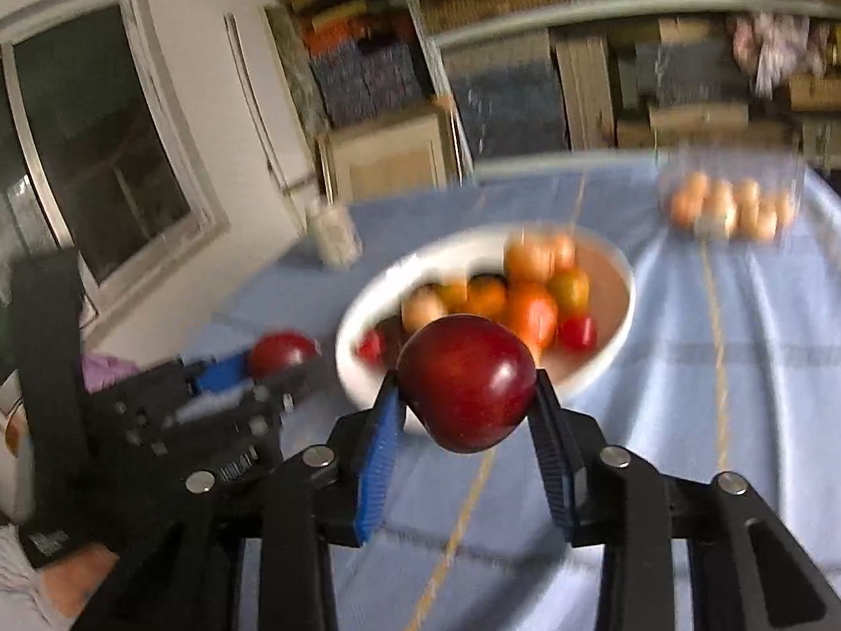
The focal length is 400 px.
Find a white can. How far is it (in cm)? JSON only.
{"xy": [332, 226], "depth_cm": 53.5}
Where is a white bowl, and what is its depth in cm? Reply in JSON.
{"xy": [462, 255], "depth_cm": 43.7}
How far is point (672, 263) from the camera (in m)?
0.359
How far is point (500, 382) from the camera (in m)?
0.101
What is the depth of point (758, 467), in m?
0.172
